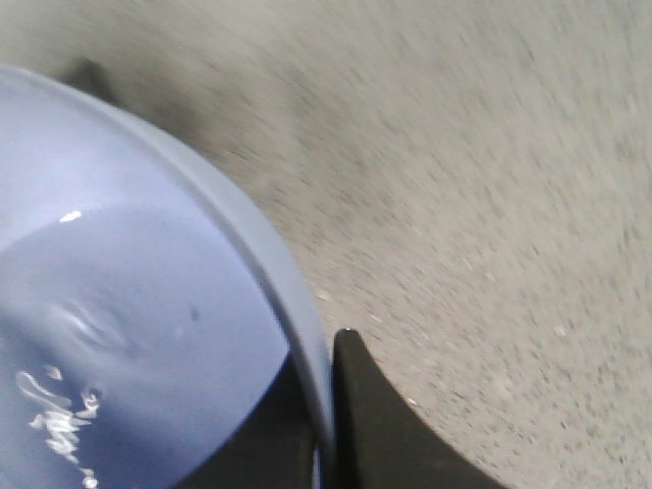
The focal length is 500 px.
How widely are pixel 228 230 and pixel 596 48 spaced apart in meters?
0.224

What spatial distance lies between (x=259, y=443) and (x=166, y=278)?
0.298ft

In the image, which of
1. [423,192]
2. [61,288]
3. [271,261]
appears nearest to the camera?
[271,261]

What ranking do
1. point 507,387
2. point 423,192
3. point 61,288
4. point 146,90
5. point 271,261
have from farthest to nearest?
point 146,90 → point 423,192 → point 507,387 → point 61,288 → point 271,261

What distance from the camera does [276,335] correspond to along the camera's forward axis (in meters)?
0.140

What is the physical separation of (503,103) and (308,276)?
0.144 m

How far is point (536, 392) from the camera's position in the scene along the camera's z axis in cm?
24.9

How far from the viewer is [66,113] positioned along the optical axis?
0.443 feet

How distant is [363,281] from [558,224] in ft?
0.347

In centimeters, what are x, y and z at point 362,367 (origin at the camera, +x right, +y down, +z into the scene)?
(0.6, 2.5, 9.5)

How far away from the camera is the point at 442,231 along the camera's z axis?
0.271m

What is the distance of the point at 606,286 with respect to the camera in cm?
24.6

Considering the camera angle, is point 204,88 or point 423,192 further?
point 204,88

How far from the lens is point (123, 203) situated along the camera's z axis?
0.149 meters

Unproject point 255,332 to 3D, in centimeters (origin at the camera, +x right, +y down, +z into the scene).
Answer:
(-2.1, 2.8, 14.3)

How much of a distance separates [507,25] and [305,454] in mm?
267

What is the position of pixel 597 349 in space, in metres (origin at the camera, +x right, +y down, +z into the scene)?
(0.130, 0.056, 0.244)

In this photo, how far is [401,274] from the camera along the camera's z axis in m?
0.275

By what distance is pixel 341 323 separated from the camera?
0.281 meters

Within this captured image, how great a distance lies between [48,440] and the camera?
158mm

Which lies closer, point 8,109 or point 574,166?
point 8,109

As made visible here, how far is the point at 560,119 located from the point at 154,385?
0.229 metres

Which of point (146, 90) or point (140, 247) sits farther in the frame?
point (146, 90)
